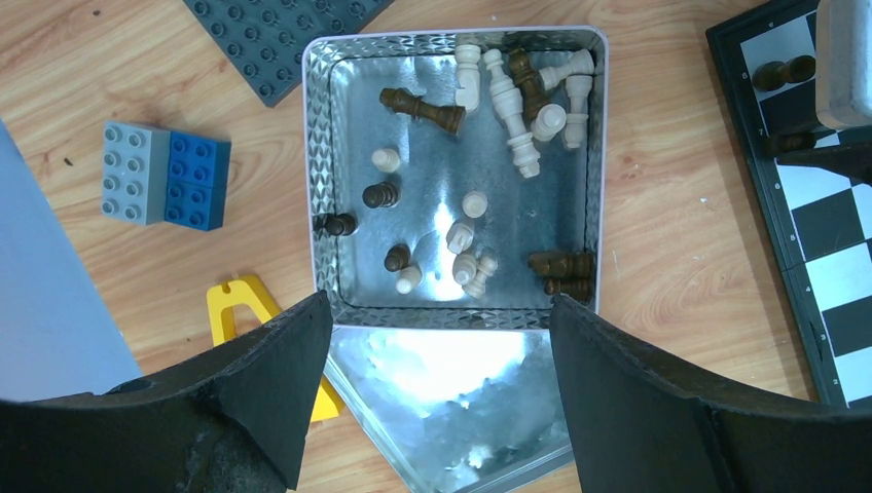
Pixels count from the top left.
how far ahead along the gripper direction is the blue brick @ <194, 202>
Give it in meters. Number only.

0.14

lateral delta fingertips to the blue brick @ <194, 202>
Give it in meters. Number only. Count right as positive.

-0.17

